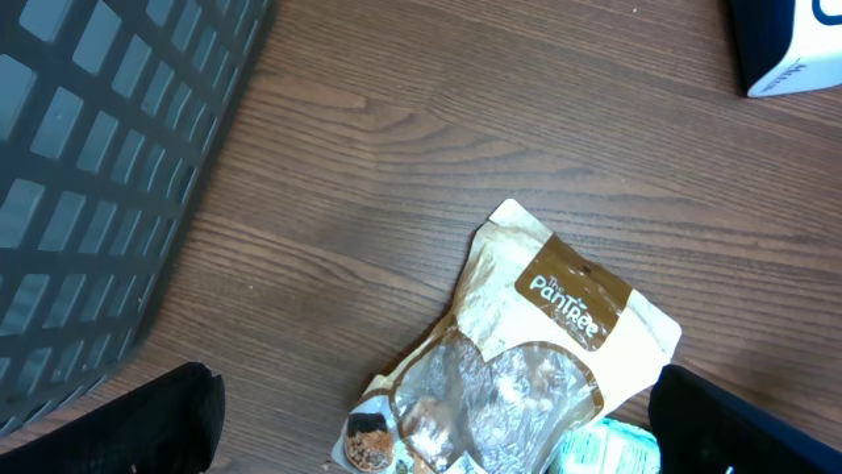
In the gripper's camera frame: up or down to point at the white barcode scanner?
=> up
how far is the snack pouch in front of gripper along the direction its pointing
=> 0.155 m
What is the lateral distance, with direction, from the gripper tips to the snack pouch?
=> right by 0.086 m
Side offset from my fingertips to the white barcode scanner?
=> right by 0.254 m
